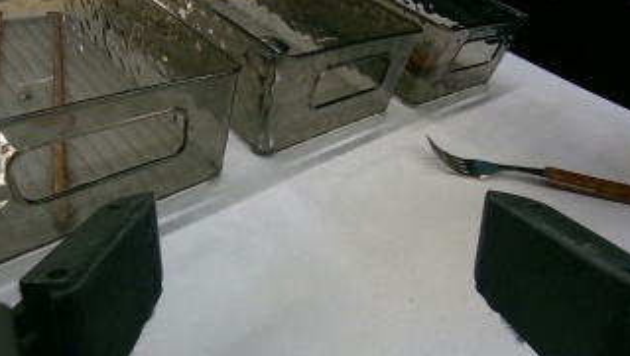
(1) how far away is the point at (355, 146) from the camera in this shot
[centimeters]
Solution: The distance from the camera to the point at (355, 146) is 33.5 centimeters.
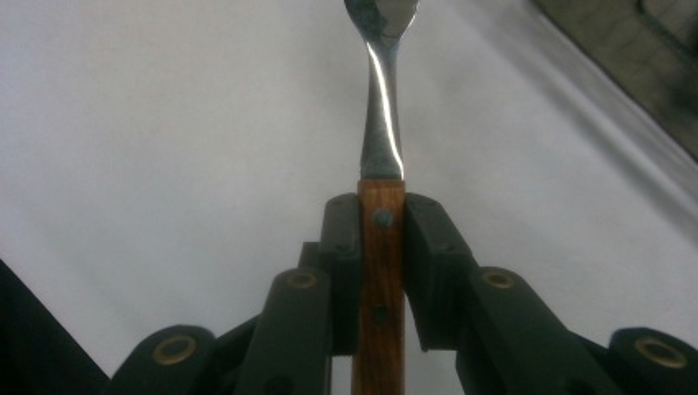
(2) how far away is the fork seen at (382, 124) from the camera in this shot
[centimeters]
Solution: The distance from the camera to the fork seen at (382, 124) is 9.0 centimeters.
